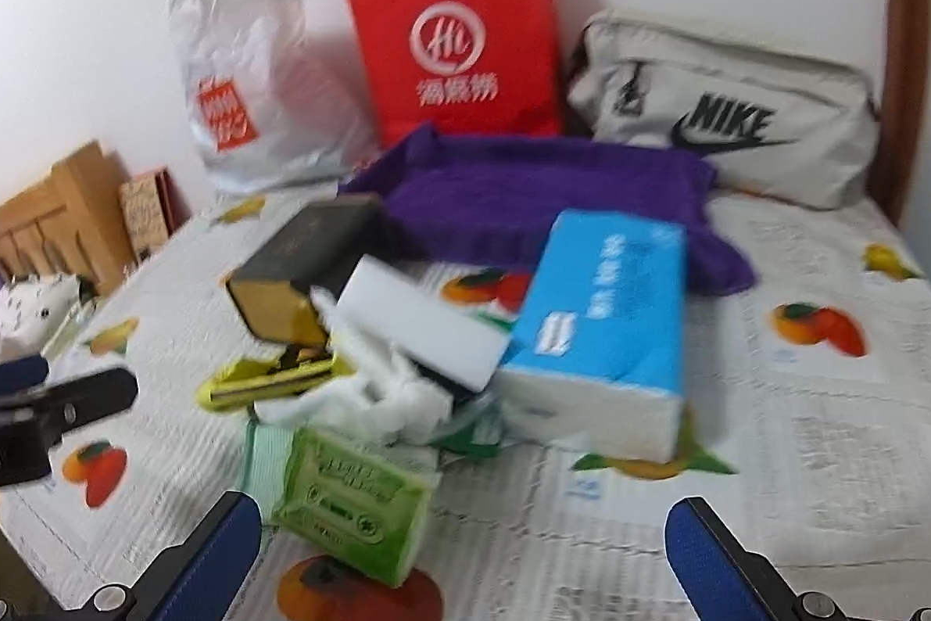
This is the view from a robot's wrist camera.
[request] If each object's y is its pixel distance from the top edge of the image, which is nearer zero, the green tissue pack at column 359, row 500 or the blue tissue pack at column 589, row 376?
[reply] The blue tissue pack.
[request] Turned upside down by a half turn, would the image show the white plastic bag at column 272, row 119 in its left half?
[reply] No.
